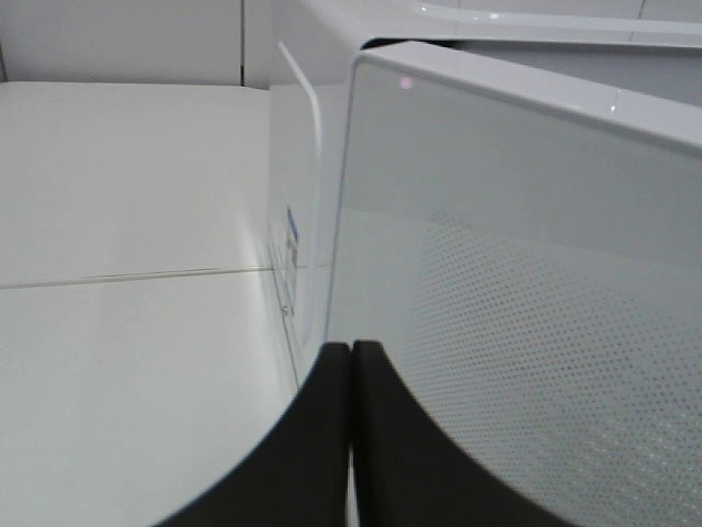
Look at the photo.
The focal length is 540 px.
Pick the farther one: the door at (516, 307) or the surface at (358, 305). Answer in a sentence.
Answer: The surface at (358, 305) is further away.
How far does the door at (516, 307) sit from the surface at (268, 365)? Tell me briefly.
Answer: Best guess: 25.1 centimeters.
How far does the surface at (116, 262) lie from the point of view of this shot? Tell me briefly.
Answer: Estimated at 48.5 centimeters.
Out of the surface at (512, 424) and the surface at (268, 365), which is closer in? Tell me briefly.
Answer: Going with the surface at (512, 424).
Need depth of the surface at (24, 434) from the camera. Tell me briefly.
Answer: Roughly 31.8 centimeters from the viewpoint.
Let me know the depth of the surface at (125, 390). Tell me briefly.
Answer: 35.3 centimeters.
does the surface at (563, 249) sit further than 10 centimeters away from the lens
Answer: yes
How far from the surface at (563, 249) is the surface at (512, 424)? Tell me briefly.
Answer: 6.6 centimeters or so.
